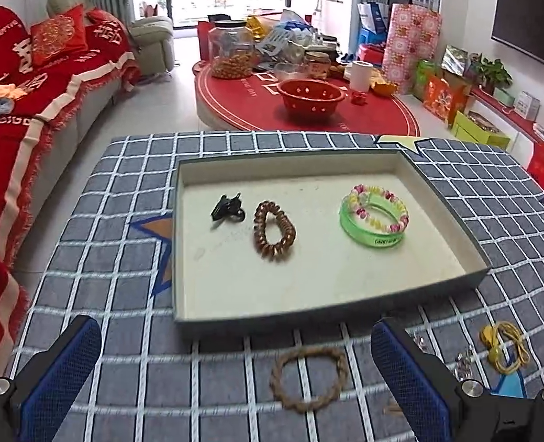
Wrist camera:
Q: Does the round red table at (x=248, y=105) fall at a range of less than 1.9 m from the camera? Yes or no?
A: yes
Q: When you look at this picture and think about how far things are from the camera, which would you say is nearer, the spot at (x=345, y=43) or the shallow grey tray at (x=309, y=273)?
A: the shallow grey tray at (x=309, y=273)
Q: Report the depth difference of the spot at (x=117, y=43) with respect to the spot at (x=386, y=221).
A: 1.32 m
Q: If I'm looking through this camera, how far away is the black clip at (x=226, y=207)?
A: 0.32 m
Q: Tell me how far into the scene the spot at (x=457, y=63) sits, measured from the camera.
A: 2.11 m
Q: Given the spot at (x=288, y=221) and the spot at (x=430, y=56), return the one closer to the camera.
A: the spot at (x=288, y=221)
